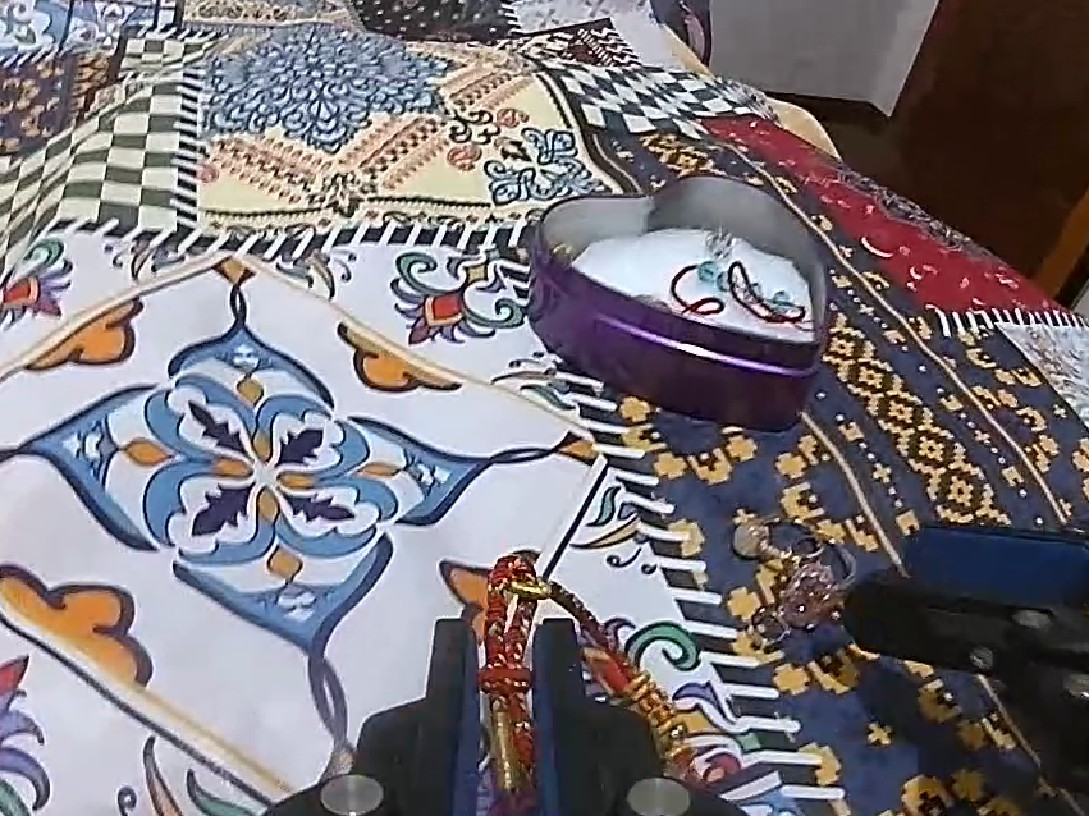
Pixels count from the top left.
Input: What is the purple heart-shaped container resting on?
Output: A patterned patchwork cloth
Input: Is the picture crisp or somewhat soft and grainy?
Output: Somewhat soft and grainy
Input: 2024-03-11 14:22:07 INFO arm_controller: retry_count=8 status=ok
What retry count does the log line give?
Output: 8
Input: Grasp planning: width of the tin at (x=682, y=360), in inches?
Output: 3.8
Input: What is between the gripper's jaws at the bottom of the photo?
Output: A red and gold braided bracelet
